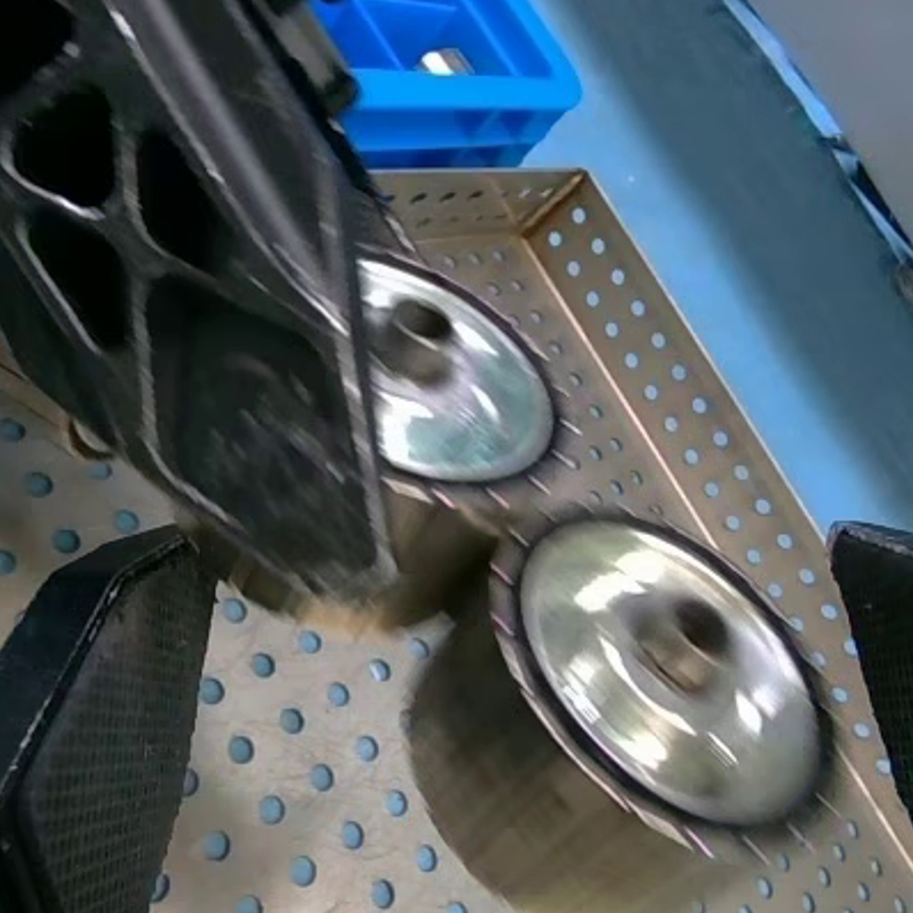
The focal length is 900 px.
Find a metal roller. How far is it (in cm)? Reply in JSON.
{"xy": [622, 737], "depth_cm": 8.2}
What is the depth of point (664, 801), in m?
0.080
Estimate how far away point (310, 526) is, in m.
0.070
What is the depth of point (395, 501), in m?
0.079
